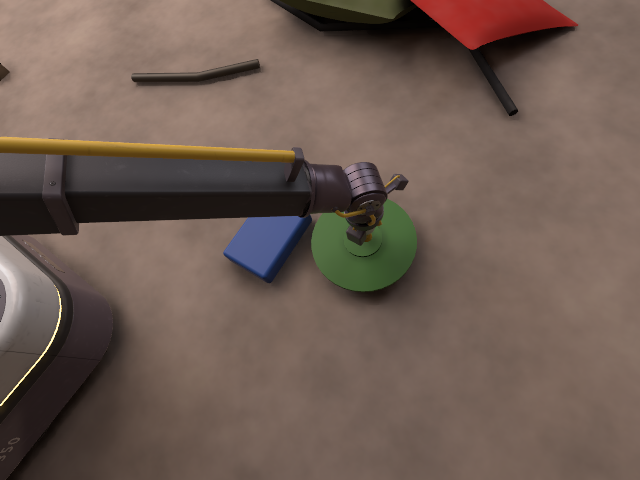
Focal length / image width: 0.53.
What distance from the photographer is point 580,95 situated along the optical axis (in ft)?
2.73

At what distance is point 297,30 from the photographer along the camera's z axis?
107.6 centimetres

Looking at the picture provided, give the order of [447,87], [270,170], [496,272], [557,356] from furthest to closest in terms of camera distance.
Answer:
[447,87] → [496,272] → [557,356] → [270,170]

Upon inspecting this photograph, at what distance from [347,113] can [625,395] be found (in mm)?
811

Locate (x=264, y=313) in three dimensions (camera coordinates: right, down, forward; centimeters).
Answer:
(-11.8, 15.6, 74.7)

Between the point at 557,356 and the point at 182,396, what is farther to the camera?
the point at 182,396

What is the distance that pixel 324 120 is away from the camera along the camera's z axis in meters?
0.92

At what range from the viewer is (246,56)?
3.498ft

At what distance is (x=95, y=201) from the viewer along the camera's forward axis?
37.9cm

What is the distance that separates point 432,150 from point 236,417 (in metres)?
0.72

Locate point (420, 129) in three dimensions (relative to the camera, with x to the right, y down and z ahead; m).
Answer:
(0.248, -0.273, 0.866)

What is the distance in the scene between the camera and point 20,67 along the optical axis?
1.23m

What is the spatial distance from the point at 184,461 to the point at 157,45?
1.20 meters

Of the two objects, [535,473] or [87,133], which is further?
[87,133]

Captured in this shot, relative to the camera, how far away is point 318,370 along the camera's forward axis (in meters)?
0.69

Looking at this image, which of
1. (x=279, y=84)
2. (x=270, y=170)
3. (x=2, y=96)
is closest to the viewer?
(x=270, y=170)

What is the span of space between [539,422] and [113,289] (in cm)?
91.1

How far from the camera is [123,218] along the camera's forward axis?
41.8 cm

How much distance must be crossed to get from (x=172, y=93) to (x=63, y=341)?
29.66 inches

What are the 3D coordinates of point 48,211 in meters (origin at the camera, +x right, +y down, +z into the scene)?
(-0.280, -0.029, 0.363)

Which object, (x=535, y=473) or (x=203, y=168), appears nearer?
(x=203, y=168)

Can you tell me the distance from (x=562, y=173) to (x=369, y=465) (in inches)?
28.04

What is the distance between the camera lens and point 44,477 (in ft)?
2.26
